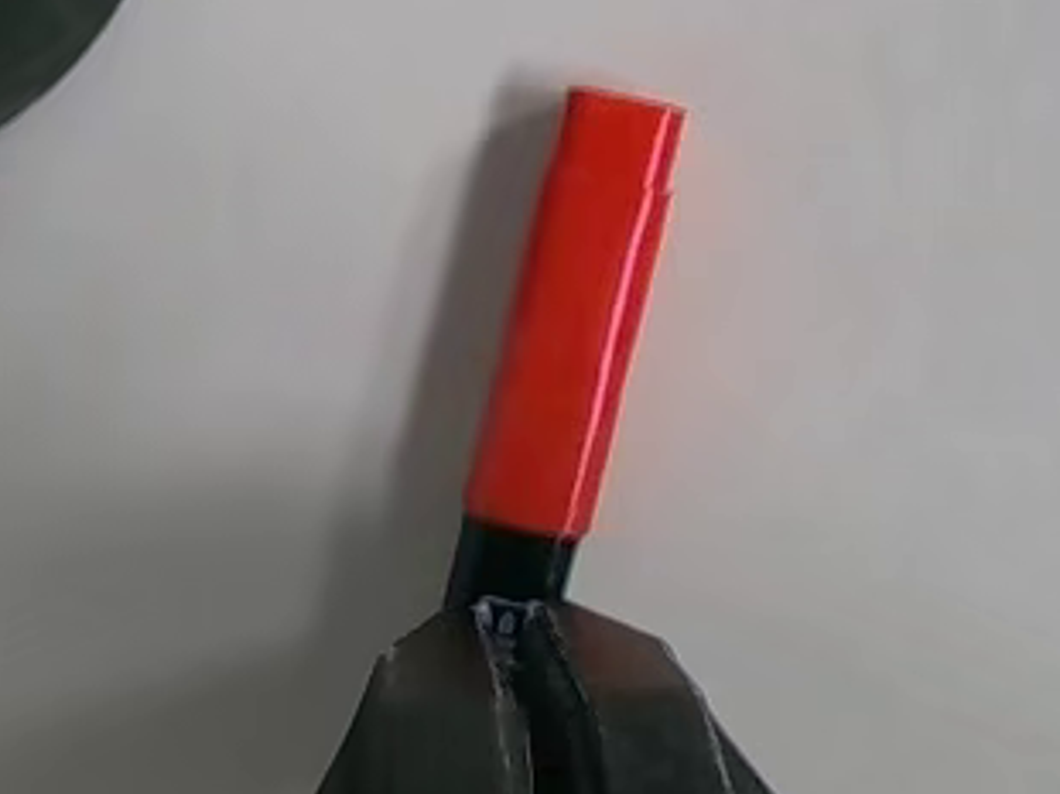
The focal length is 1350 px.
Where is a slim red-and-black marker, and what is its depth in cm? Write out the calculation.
Location: (603, 200)
Edge pixels: (507, 596), (630, 97)
Size in pixels = sqrt((630 - 507)^2 + (596 - 97)^2) = 514 px
True size ≈ 3.7 cm
Distance = focal length * true size / size in pixels = 1350 * 3.7 / 514 = 9.7 cm
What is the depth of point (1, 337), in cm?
10.8
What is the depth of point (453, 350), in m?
0.10
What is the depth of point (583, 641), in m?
0.09
